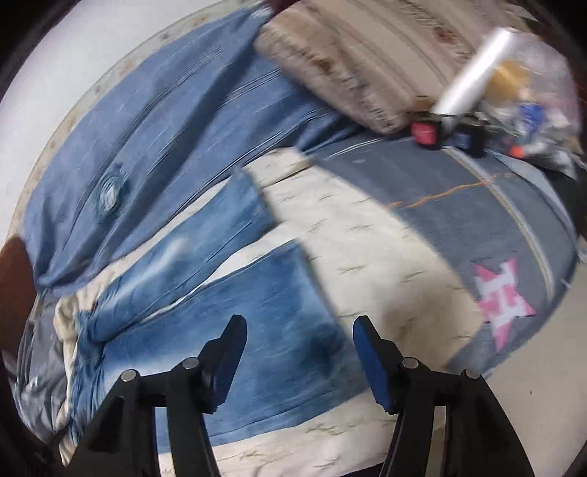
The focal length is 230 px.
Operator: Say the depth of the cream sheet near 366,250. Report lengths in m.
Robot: Estimated at 0.215 m.
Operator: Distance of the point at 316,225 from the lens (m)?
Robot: 0.259 m or so.
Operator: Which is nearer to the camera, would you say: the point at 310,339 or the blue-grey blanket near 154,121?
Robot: The point at 310,339 sits closer.
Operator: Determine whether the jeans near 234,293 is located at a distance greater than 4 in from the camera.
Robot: Yes.
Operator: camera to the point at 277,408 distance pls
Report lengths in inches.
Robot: Looks like 5.9 in.
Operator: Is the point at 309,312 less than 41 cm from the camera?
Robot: Yes.
